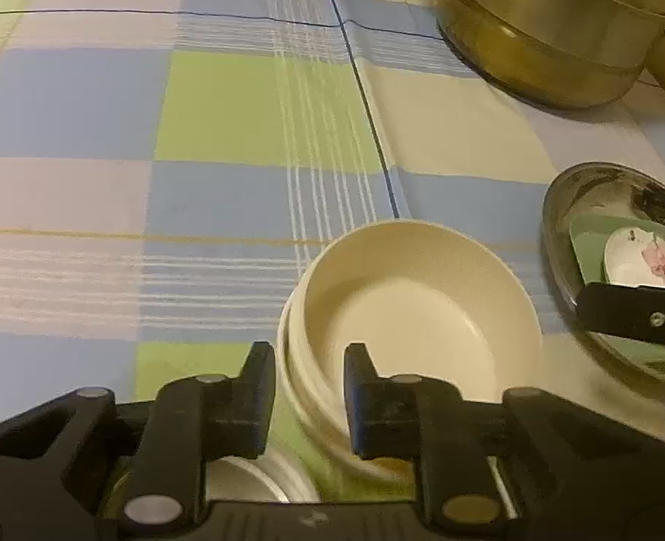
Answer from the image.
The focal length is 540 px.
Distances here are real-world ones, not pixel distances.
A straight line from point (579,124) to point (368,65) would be 23.5 cm long.
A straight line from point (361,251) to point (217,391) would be 17.3 cm long.
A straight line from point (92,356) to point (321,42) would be 38.1 cm long.
